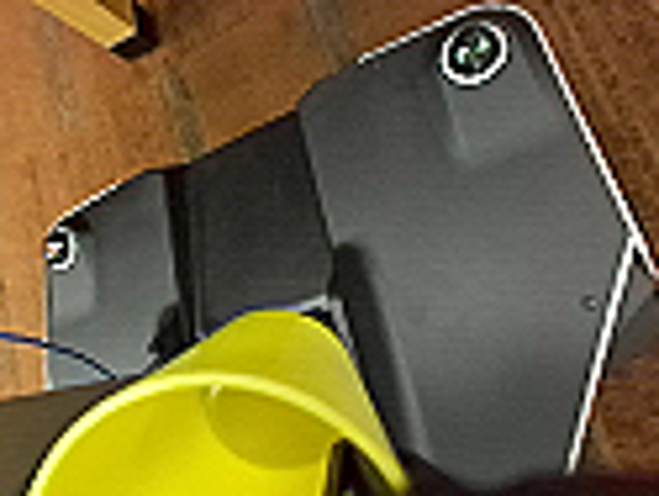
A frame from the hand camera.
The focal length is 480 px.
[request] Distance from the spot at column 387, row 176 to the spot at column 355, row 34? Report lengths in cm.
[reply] Around 43.1 centimeters.
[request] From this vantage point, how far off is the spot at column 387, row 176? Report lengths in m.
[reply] 0.451 meters.
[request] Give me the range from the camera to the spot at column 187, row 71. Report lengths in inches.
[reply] The depth is 35.3 inches.
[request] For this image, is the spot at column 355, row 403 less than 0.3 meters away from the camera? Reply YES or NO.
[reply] YES.
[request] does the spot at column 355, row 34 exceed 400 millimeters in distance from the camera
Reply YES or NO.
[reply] YES.
